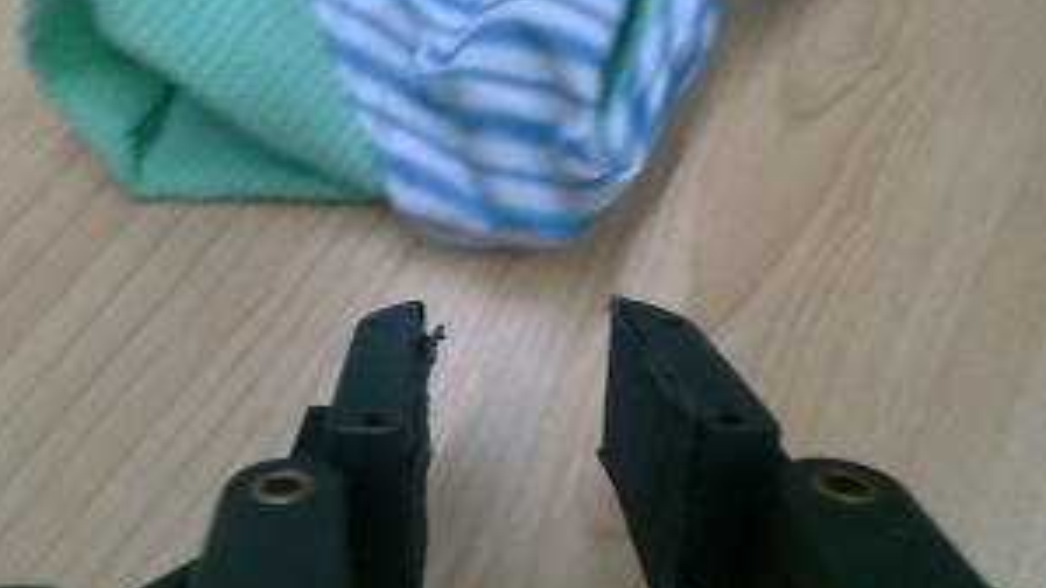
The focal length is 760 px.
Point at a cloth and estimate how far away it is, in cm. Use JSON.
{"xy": [432, 54], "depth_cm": 14.6}
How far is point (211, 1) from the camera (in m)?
0.141
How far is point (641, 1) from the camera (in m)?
0.149
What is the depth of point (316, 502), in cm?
6.8
